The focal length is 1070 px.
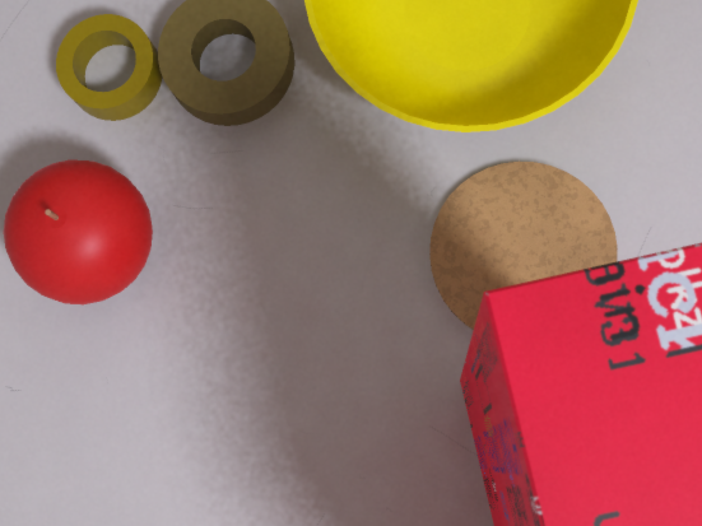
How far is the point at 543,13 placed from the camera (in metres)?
0.530

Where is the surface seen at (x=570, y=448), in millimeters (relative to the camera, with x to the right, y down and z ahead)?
(48, 41, 234)

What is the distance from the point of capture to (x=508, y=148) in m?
0.524

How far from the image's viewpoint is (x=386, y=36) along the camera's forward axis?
533mm

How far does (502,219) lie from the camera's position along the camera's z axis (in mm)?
513

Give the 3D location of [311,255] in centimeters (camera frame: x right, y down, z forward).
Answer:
(-1.9, -0.4, 52.2)

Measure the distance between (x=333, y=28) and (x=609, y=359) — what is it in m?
0.310

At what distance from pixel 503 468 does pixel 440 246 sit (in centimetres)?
20.8

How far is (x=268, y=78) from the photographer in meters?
0.520

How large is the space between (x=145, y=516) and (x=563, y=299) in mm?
322

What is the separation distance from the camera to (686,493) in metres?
0.230

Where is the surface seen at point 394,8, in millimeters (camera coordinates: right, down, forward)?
(22, -127, 537)

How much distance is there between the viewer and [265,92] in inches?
20.43

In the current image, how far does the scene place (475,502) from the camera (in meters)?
0.494

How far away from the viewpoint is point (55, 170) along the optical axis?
48.4 centimetres
